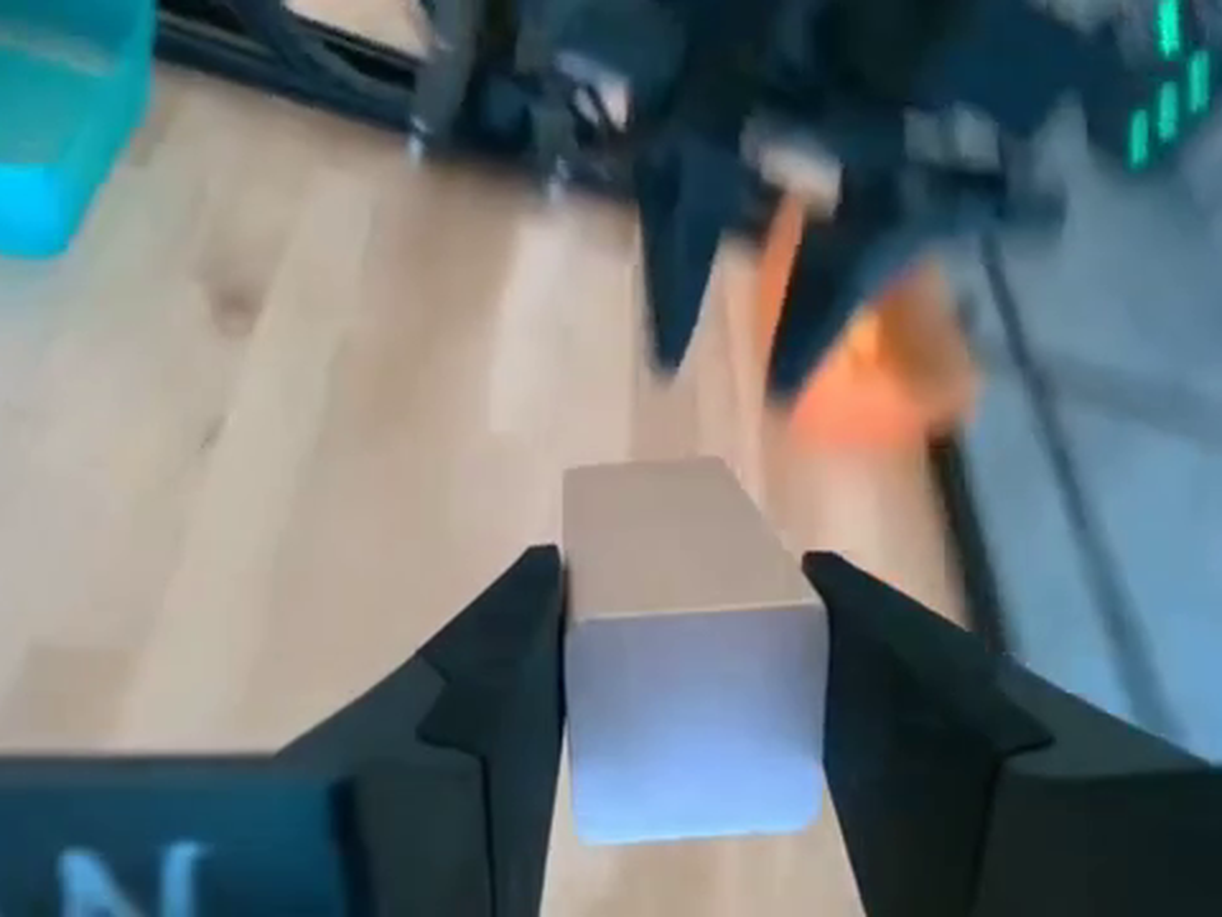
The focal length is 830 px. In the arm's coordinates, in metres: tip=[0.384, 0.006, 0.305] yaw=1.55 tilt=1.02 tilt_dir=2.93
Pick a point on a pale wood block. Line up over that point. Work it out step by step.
Pale wood block: at (681, 638)
Going straight down, the gripper lands at: (673, 599)
Gap right in the image ~ -0.005 m
Gap up in the image ~ -0.011 m
Image right, in the arm's axes = (cos(yaw), sin(yaw)) = (cos(1.55), sin(1.55)) = (0.021, 1.000)
Image up, in the arm's axes = (-sin(yaw), cos(yaw)) = (-1.000, 0.021)
Move = gap right * image right + gap up * image up = -0.005 * (0.021, 1.000) + (-0.011) * (-1.000, 0.021) = (0.011, -0.005) m
Target = tip + move = (0.384, 0.006) + (0.011, -0.005) = (0.395, 0.001) m
Distance to move = sqrt(0.011**2 + (-0.005)**2) = 0.012 m
Lined up before moving (within 0.02 m)? 0.012 < 0.02, so yes
